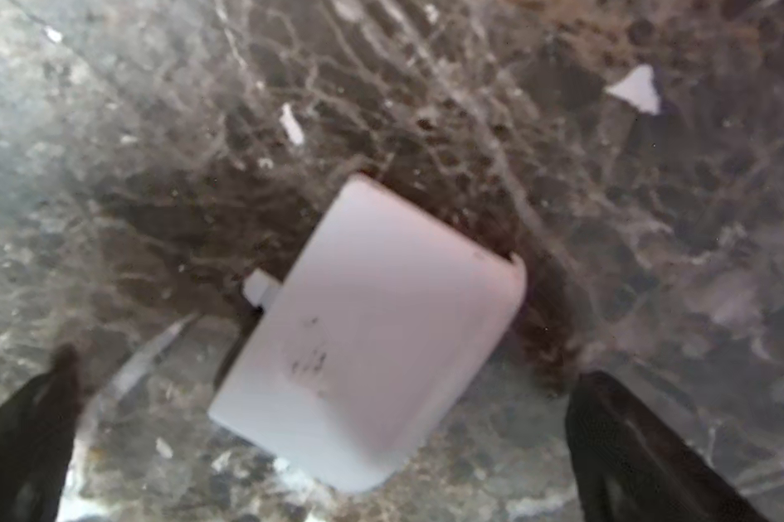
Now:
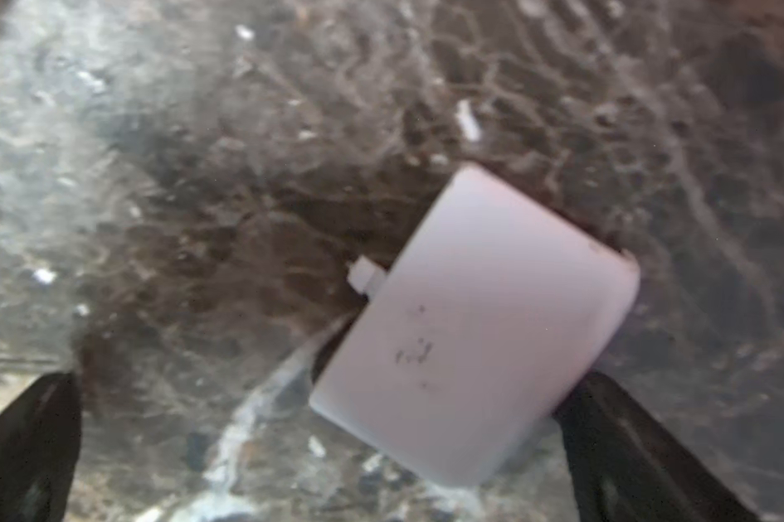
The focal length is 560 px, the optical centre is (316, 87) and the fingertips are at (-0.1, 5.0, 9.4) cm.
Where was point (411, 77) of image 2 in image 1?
[230, 80]
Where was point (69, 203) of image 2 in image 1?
out of view
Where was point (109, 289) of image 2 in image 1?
out of view
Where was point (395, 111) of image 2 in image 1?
[217, 115]
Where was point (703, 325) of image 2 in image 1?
[532, 320]
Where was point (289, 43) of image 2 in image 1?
[101, 45]
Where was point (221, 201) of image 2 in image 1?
[44, 207]
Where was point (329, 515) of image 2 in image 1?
[182, 514]
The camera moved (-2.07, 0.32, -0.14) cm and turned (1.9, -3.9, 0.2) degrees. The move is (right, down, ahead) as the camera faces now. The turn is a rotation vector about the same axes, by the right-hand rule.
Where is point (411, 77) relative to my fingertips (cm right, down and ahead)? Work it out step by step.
Match in image 1: (230, 80)
Lens distortion: small
Without the rotation = (230, 80) rotated by (-1.9, 3.9, -0.2) degrees = (269, 99)
Disparity in x = 269 - 411 = -142 px
Pixels from centre = 269 - 316 = -47 px
Depth = (focal length · move right - pixels from centre · move ahead) / disparity = (560 · (-2.07) - (-47) · (-0.14)) / (-142) = (-1159.2 - 6.58) / (-142) = -1165.78 / (-142) = 8.2 cm
Right of the camera = (x - centre x) · depth / focal length = (411 - 316) · 8.2 / 560 = 1.4 cm
Down from the camera = (y - centre y) · depth / focal length = (77 - 87) · 8.2 / 560 = -0.1 cm
From the fingertips = (right, down, depth) - fingertips = (1.4, -0.1, 8.2) - (-0.1, 5.0, 9.4) = (1.5, -5.1, -1.2) cm
Between the fingers? no
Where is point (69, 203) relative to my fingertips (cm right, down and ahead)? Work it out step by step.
Match in image 1: out of view, so can't triangulate
Estimated depth ≈ 9.0 cm
Right of the camera ≈ -4.0 cm
Down from the camera ≈ 1.7 cm
From the fingertips = (right, down, depth) - fingertips = (-4.0, 1.7, 9.0) - (-0.1, 5.0, 9.4) = (-3.9, -3.3, -0.4) cm
Between the fingers? no
